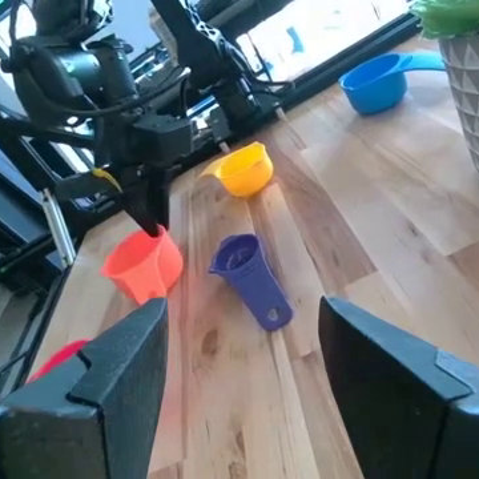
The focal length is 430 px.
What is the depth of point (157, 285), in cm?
46.7
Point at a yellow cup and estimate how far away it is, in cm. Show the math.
Pixel: (244, 169)
Endpoints: (221, 184), (271, 159)
Size in the image = sqrt((271 - 221)**2 + (184 - 159)**2) = 56 px
True size ~ 7.1 cm
Distance = focal length * true size / size in the image = 430 * 7.1 / 56 = 54.5 cm
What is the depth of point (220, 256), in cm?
44.5
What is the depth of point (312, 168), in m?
0.526
